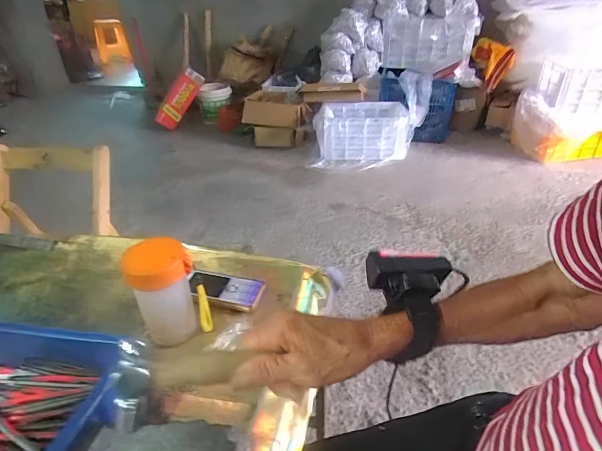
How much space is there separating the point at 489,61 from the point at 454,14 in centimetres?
37.1

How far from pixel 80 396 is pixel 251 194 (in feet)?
5.253

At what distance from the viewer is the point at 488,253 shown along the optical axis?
1.515m

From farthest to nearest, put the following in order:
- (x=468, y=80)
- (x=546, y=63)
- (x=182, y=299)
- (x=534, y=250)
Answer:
(x=468, y=80) > (x=546, y=63) > (x=534, y=250) > (x=182, y=299)

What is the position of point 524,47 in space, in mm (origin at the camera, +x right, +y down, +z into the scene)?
(1331, -1062, 2193)

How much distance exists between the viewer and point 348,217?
1813 mm

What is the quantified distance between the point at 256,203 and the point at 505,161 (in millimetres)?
1514

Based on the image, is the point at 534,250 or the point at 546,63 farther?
the point at 546,63

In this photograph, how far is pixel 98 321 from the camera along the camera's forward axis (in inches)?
21.84

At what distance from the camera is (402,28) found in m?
2.544

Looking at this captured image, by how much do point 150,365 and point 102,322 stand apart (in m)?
0.330

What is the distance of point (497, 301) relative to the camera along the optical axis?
1.070ft

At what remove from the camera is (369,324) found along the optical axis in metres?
0.302

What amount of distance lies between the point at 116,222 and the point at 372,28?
6.616 feet

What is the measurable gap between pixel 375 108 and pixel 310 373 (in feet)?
8.053

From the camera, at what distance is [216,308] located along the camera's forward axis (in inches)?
22.17

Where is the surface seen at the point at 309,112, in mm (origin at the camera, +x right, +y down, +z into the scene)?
(60, -762, 2546)

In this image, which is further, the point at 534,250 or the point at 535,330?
the point at 534,250

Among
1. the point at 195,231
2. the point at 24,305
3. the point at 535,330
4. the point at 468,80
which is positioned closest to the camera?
the point at 535,330

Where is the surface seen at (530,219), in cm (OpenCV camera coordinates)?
(102.0, -2.4, 167.1)

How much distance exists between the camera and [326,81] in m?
2.569

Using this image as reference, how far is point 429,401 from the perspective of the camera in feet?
1.956
